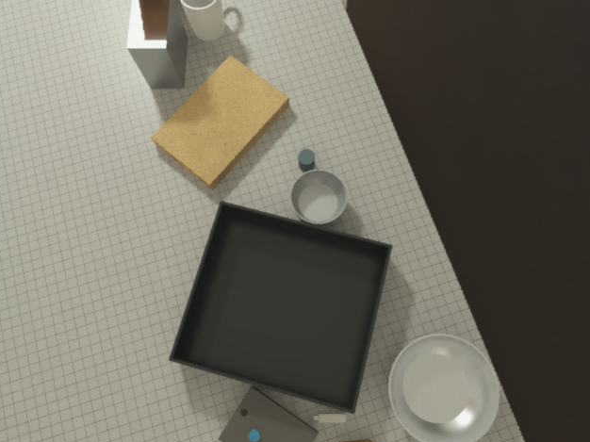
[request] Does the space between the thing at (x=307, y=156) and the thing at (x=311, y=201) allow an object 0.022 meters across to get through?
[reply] No.
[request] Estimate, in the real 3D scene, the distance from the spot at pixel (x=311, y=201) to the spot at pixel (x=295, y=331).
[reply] 0.214 meters.
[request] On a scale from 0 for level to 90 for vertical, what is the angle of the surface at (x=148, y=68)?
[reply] 90 degrees.
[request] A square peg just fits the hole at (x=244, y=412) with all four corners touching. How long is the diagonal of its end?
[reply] 0.011 meters.
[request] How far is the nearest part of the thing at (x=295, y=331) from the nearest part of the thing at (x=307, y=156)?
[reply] 0.102 meters.
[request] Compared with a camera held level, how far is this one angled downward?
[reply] 75 degrees.
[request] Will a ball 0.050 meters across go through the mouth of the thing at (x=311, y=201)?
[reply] Yes.
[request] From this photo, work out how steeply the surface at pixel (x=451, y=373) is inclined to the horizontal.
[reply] 0 degrees.
